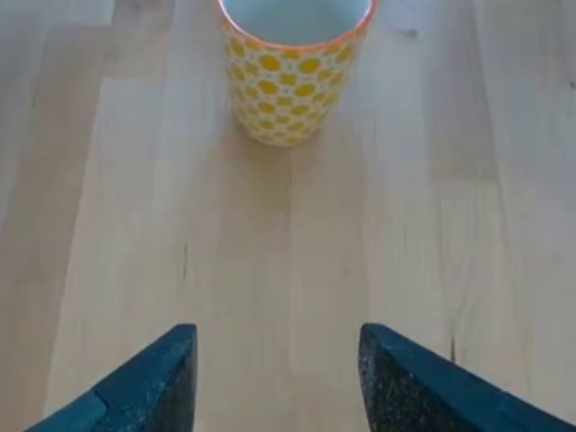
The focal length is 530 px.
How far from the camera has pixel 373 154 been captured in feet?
1.243

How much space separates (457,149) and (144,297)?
0.775 feet

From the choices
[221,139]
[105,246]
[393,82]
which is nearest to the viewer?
[105,246]

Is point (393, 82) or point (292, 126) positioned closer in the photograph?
point (292, 126)

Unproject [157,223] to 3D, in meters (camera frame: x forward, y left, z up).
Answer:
(0.341, 0.085, -0.005)

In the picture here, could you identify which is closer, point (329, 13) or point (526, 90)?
point (329, 13)

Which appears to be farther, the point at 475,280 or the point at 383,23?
the point at 383,23

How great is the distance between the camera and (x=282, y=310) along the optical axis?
32.5cm

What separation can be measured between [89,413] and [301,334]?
26.3 centimetres

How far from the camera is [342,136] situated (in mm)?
383

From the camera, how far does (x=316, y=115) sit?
34.5 centimetres

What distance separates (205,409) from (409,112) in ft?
0.820

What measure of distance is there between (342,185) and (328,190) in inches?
0.43

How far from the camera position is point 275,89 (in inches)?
12.29

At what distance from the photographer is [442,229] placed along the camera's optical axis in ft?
1.179

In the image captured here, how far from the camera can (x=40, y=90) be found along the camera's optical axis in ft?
1.232

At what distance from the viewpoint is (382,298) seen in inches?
13.17

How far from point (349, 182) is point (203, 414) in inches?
7.03

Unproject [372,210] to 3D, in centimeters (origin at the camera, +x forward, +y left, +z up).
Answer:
(36.0, -5.5, 0.3)

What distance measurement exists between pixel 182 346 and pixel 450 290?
28.0 cm

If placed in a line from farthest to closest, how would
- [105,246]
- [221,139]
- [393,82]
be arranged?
[393,82] → [221,139] → [105,246]

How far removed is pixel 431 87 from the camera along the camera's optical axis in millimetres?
408

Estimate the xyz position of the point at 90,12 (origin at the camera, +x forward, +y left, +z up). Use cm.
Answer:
(41.1, 15.5, 16.0)
